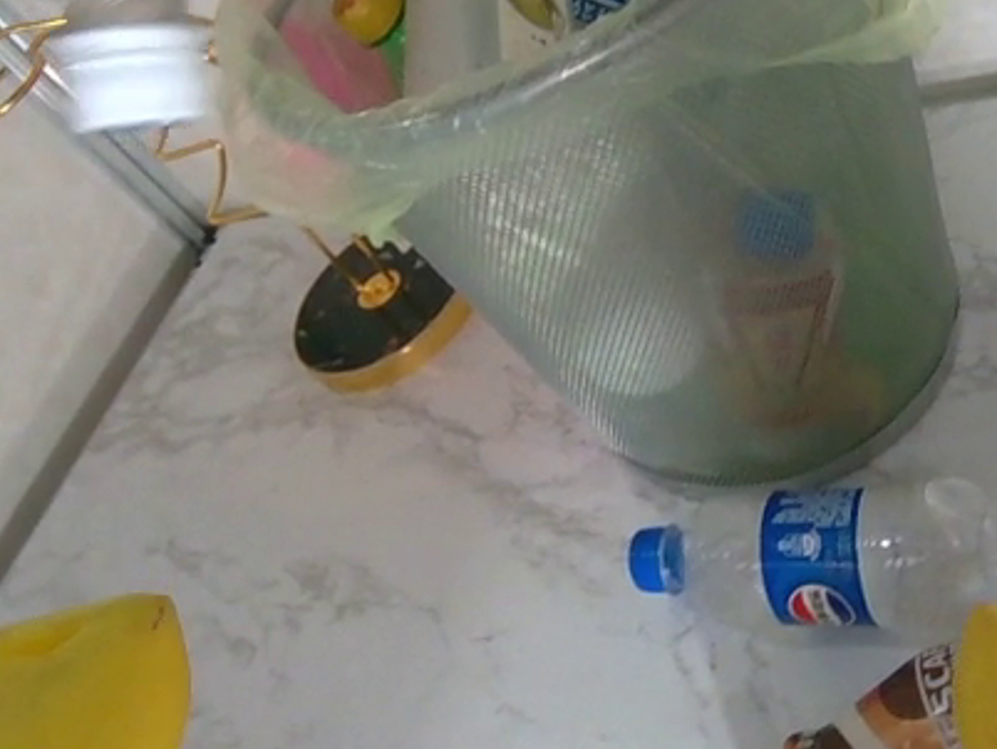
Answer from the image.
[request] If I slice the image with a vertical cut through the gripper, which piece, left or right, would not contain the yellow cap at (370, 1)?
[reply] right
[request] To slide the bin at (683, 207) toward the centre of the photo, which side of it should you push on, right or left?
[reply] right
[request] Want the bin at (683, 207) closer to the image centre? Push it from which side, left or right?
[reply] right
